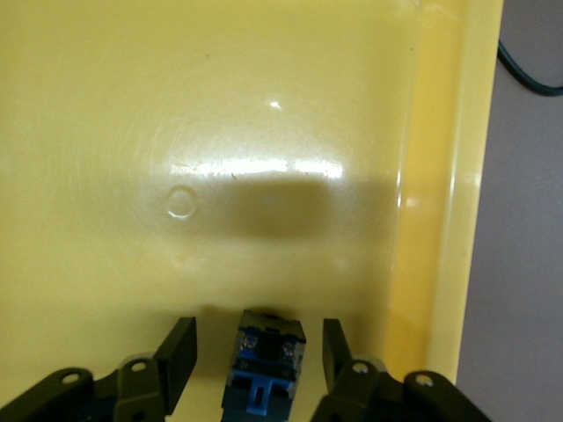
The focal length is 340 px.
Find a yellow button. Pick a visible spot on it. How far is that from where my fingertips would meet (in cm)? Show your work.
Where the fingertips would meet: at (261, 336), depth ~ 16.4 cm
Yellow button: at (263, 365), depth ~ 14.1 cm
Ahead = object depth - fingertip depth = 14.1 - 16.4 = -2.3 cm
Right of the fingertips ~ 0.2 cm
Down from the fingertips ~ 0.4 cm
Distance = sqrt(ahead**2 + right**2 + down**2) = sqrt((-2.3)**2 + 0.2**2 + 0.4**2) = 2.3 cm
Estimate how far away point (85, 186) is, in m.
0.167
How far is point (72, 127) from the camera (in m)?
0.165
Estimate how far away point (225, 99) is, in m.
0.165
